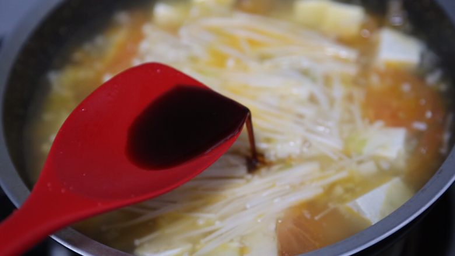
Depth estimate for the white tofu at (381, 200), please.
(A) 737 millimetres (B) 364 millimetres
B
